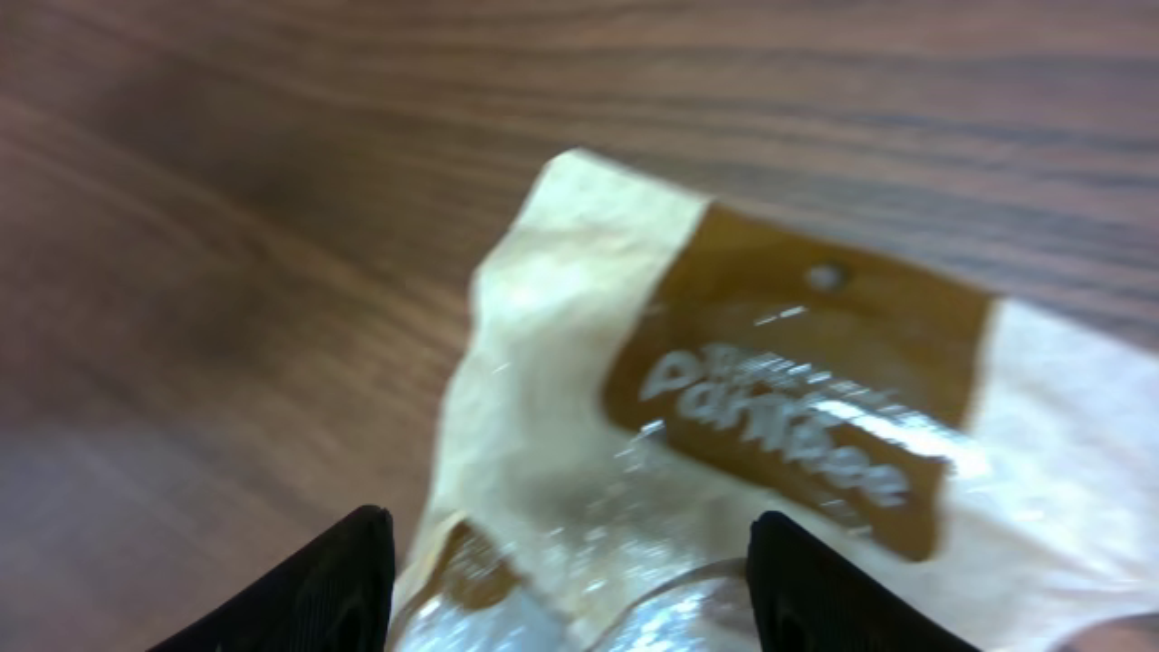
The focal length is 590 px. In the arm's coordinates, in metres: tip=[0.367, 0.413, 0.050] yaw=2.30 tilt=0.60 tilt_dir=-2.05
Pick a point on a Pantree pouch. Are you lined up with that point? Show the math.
Pantree pouch: at (727, 370)
Spot straight below the gripper: (625, 490)
Gap right in the image ≈ 0.025 m
Gap up in the image ≈ 0.028 m
Image right, in the arm's axes = (cos(yaw), sin(yaw)) = (cos(2.30), sin(2.30)) = (-0.666, 0.746)
Image up, in the arm's axes = (-sin(yaw), cos(yaw)) = (-0.746, -0.666)
Move = gap right · image right + gap up · image up = 0.025 · (-0.666, 0.746) + 0.028 · (-0.746, -0.666) = (-0.038, 0.000) m
Goal = tip + move = (0.367, 0.413) + (-0.038, 0.000) = (0.329, 0.413) m
Length of the move = √((-0.038)² + 0.000²) = 0.038 m
Lined up (within 0.02 m)? 0.038 ≥ 0.02, so no
